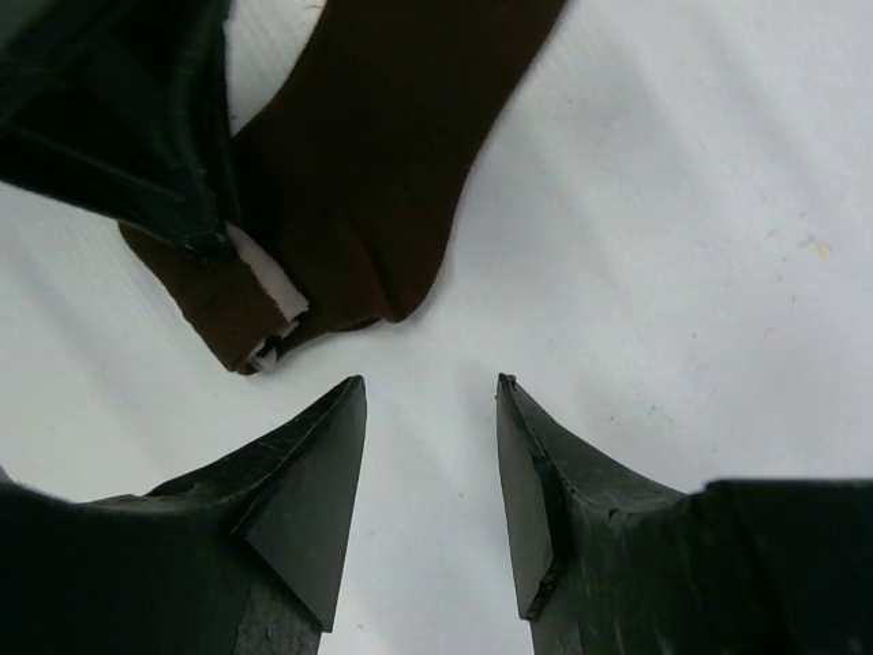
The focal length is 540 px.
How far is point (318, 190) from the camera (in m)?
0.213
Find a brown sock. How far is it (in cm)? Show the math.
Location: (356, 160)
Endpoints: (283, 84), (450, 232)
Size in the image = √((450 - 283)² + (232 - 84)²) = 223 px
True size ≈ 8.8 cm
Distance from the camera = focal length × true size / size in the image = 540 × 8.8 / 223 = 21.3 cm
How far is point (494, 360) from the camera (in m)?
0.219
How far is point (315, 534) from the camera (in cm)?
9.8
